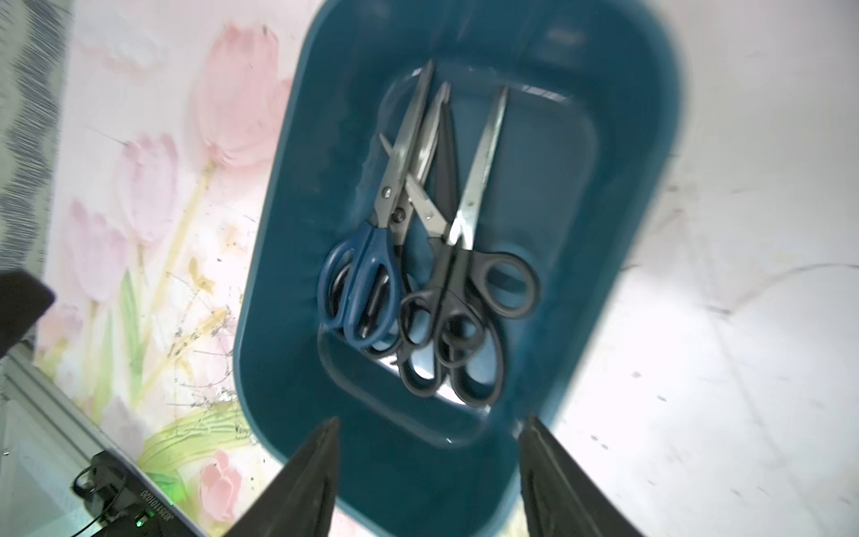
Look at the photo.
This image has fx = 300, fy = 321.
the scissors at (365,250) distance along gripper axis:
11.8 cm.
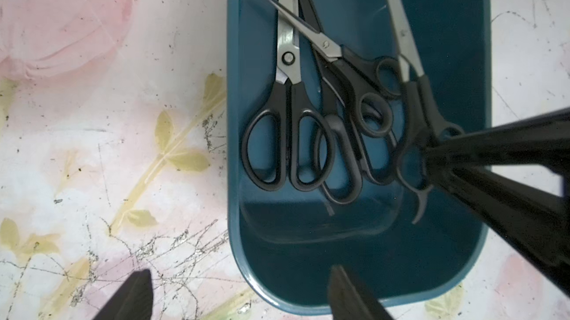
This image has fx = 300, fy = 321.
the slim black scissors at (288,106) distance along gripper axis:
14.1 cm.
